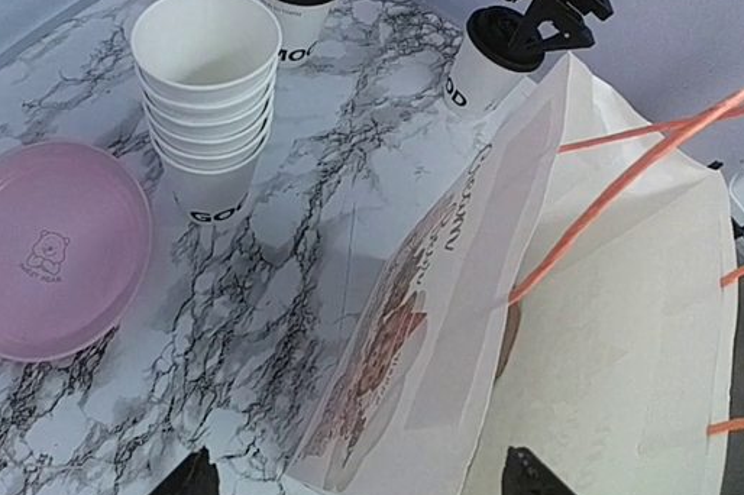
If the white paper bag at (578, 345) were nudged toward the picture's centre line, which way would it travel, right or left?
=> left
If the camera panned right, would the white paper bag at (578, 345)'s distance from the centre of the view grow?
=> no
